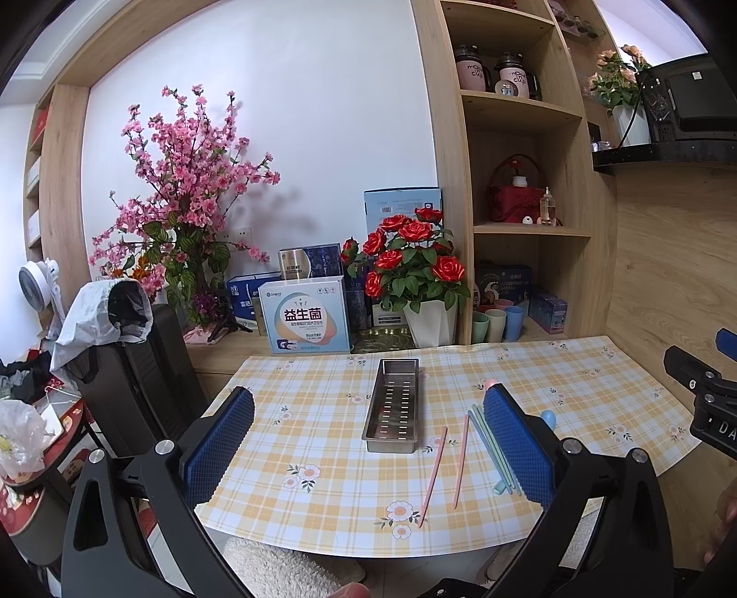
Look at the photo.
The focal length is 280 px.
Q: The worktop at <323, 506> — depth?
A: 0.357 m.
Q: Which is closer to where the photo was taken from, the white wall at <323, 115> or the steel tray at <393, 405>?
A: The steel tray.
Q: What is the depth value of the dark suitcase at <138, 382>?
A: 0.576 m.
